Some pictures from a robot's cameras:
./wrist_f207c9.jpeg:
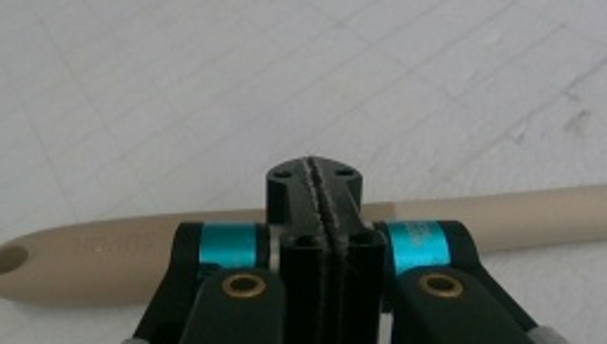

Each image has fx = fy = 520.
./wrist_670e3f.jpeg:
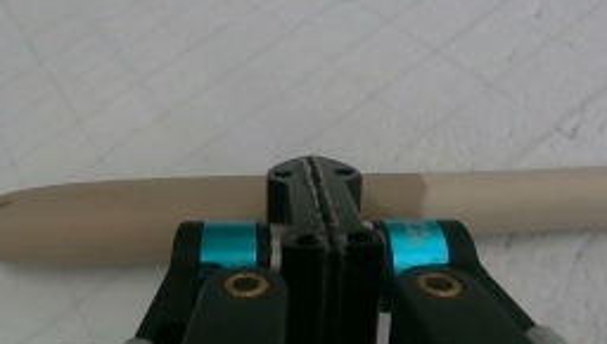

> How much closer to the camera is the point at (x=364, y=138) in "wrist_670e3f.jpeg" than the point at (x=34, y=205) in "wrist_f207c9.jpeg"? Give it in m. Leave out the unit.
0.031
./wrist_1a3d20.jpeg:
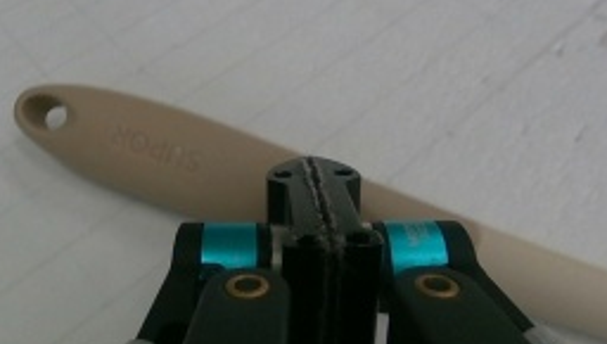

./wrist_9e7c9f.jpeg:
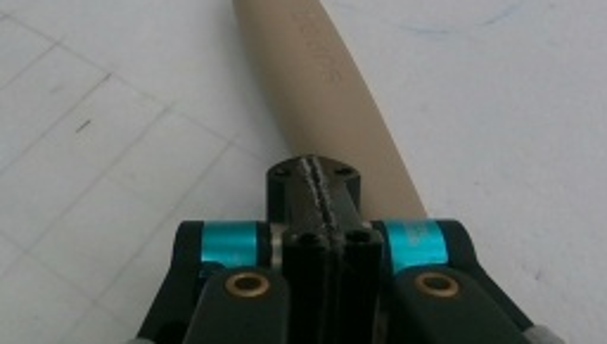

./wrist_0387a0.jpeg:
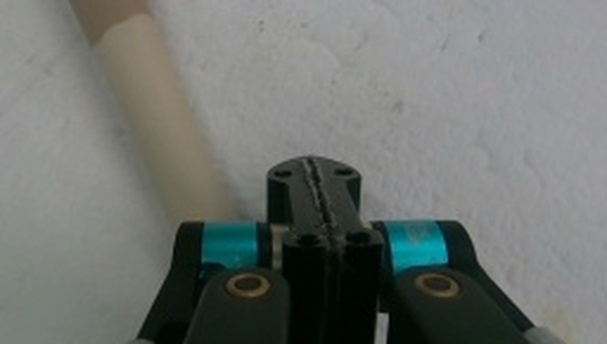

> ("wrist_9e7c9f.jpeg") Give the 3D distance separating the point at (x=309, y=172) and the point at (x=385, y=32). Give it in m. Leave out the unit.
0.078
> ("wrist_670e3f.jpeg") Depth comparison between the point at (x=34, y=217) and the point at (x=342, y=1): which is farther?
point at (x=342, y=1)
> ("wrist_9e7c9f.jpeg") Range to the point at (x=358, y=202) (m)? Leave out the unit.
0.090
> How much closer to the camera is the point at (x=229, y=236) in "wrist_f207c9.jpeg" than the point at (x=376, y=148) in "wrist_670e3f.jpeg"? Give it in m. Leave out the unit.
0.051
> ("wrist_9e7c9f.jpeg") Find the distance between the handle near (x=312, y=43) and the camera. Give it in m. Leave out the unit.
0.106
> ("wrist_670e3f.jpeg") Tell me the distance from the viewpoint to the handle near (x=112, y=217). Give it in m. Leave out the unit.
0.104
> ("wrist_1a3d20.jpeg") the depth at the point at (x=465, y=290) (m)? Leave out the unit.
0.069
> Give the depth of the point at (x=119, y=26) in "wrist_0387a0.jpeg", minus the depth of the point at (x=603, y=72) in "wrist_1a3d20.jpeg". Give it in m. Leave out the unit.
-0.040
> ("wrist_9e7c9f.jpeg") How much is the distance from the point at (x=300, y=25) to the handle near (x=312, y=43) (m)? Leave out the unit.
0.006
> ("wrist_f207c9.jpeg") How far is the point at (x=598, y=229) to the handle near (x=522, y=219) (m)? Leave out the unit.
0.025
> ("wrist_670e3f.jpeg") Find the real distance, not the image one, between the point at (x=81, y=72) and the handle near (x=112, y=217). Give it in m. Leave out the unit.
0.091
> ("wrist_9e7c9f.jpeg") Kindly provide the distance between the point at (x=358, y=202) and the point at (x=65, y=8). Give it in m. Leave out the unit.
0.108
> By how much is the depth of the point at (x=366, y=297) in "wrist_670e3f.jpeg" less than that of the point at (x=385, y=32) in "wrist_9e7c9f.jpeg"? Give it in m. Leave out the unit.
0.073
